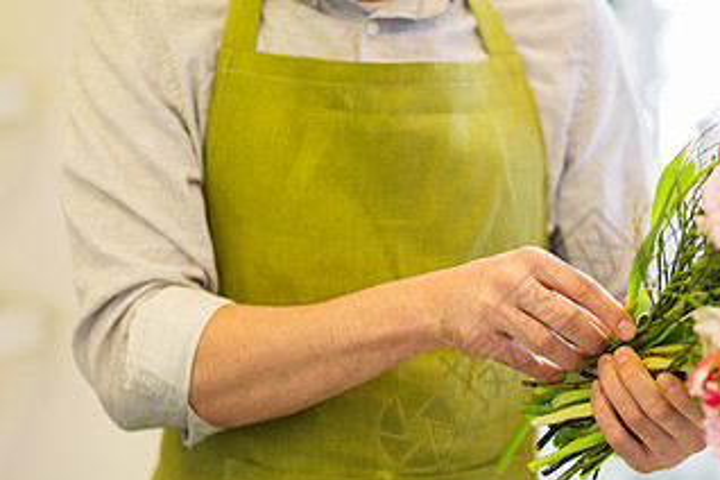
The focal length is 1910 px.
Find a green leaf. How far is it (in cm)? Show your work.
Location: (662, 216)
Edge pixels: (628, 309), (687, 148)
Apparent span = √((687 − 628)² + (309 − 148)²) = 171 px
Actual span ≈ 14.4 cm
Distance = focal length × actual span / apparent span = 1910 × 14.4 / 171 = 160.8 cm
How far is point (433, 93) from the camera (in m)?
1.920
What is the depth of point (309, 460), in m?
1.903
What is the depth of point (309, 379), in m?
1.782
